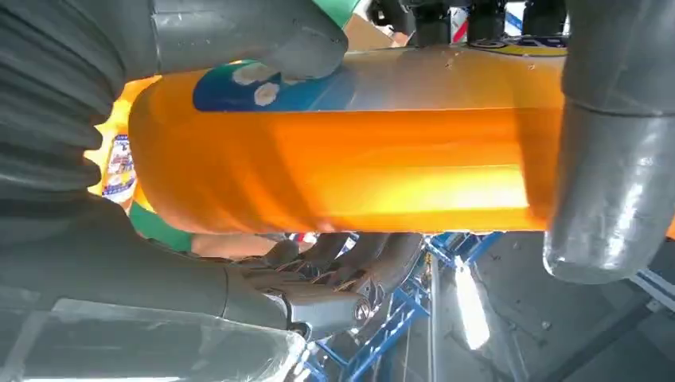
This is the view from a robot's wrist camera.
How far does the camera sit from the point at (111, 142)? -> 33.6 cm
